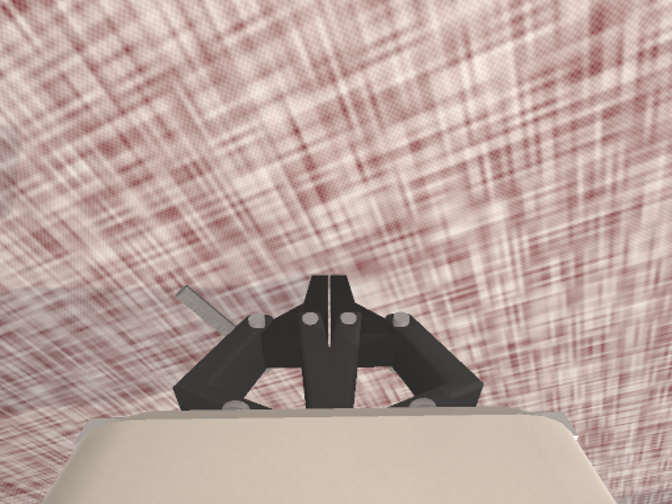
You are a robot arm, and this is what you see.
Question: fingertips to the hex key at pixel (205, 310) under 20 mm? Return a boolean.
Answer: false

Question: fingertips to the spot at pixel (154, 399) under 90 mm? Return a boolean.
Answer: false

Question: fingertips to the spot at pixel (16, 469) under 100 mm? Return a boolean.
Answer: false

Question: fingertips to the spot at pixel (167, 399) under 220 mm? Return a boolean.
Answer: true

